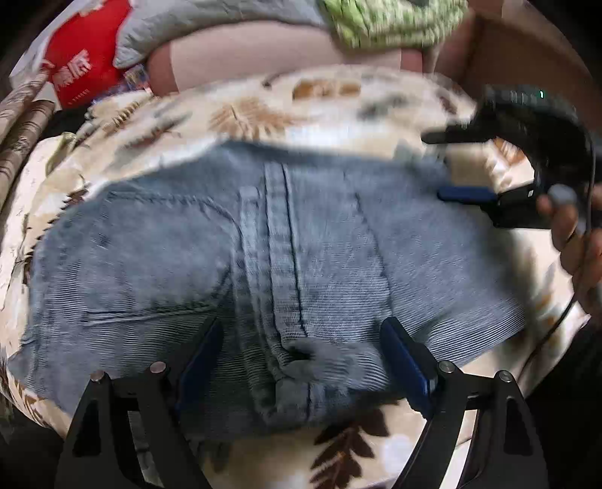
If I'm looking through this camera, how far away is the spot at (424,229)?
148 mm.
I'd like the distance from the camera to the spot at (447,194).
165 mm.
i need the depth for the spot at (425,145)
233 mm.
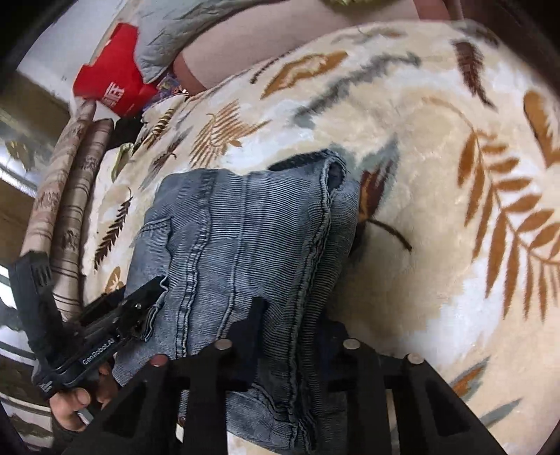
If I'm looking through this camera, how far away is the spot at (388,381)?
65 mm.
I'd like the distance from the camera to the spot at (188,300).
135 mm.
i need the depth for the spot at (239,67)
414 mm.
